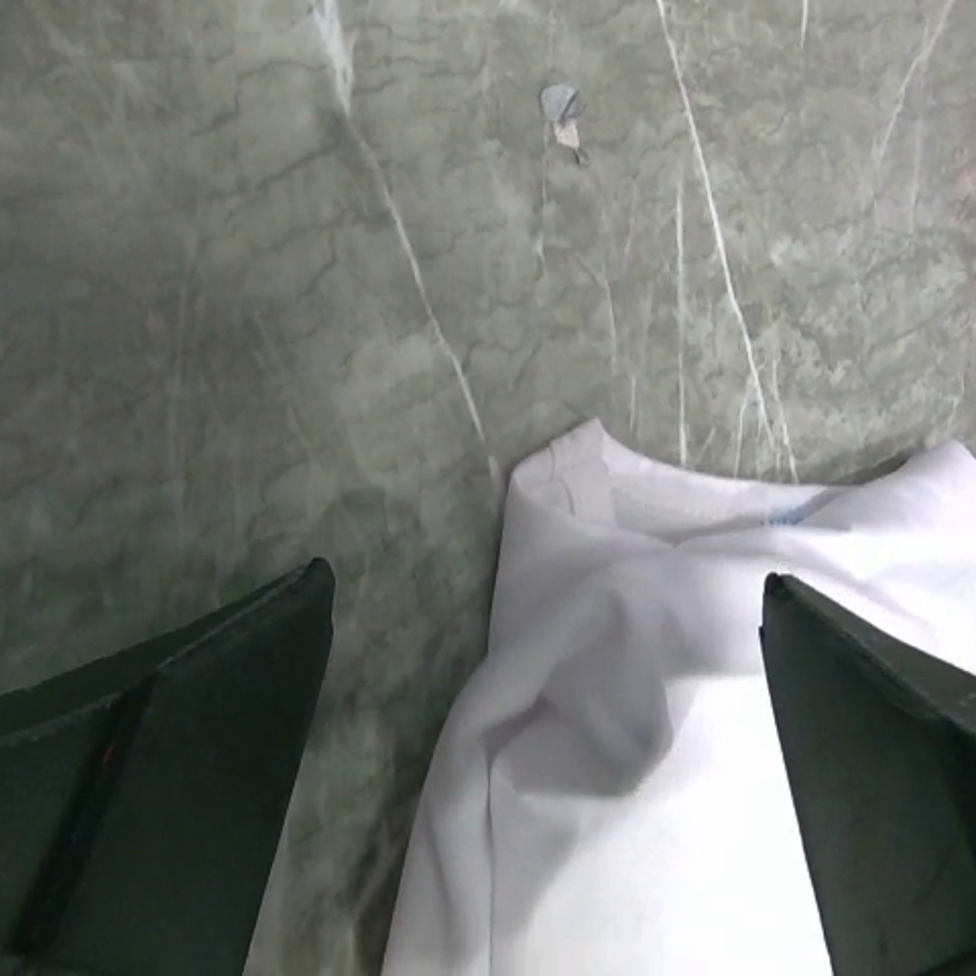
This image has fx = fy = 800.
Question: What's the fingertip-to-target distance if the target is the white t-shirt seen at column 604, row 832?
A. 5.1 cm
B. 10.8 cm
C. 2.4 cm
D. 1.1 cm
Answer: A. 5.1 cm

